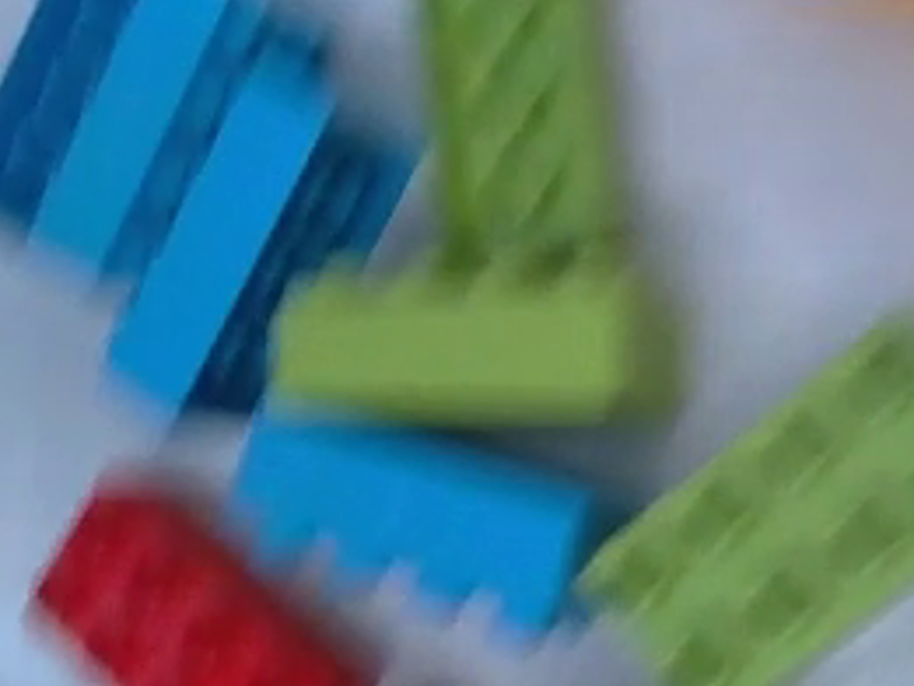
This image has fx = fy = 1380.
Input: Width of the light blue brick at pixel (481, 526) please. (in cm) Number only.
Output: 2.1
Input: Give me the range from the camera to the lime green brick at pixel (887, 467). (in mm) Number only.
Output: 197
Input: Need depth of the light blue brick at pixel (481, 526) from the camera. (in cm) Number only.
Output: 21.7
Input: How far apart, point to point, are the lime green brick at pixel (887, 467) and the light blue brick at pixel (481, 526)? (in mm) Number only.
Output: 65
